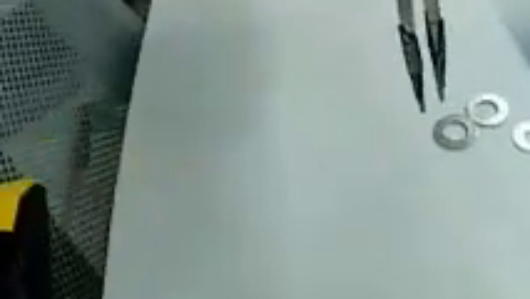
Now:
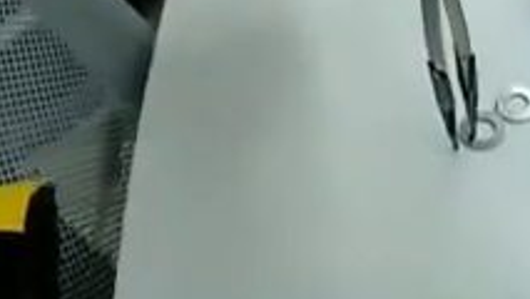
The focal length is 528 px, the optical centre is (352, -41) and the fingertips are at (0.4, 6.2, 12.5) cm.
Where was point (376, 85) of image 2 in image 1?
[352, 83]
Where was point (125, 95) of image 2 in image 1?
[111, 81]
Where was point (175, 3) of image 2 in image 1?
out of view
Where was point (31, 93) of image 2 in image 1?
[18, 72]
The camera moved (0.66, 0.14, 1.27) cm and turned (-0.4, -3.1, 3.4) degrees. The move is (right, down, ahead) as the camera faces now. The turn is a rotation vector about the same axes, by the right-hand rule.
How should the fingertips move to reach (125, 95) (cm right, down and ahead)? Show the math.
Same point in image 1: (111, 81)
Lens distortion: too large to triangulate
Depth by eye ≈ 26.9 cm
Right of the camera ≈ -12.7 cm
Down from the camera ≈ 7.7 cm
Offset = (right, down, depth) − fingertips = (-12.7, 7.7, 26.9) − (0.4, 6.2, 12.5) = (-13.1, 1.5, 14.4) cm
Is that point where the fingertips would close? no
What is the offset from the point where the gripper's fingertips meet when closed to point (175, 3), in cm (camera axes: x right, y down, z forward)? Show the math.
Same point in image 1: out of view, so can't triangulate
Depth by eye ≈ 30.9 cm
Right of the camera ≈ -10.8 cm
Down from the camera ≈ 2.7 cm
Offset = (right, down, depth) − fingertips = (-10.8, 2.7, 30.9) − (0.4, 6.2, 12.5) = (-11.2, -3.5, 18.4) cm
Is that point where the fingertips would close? no
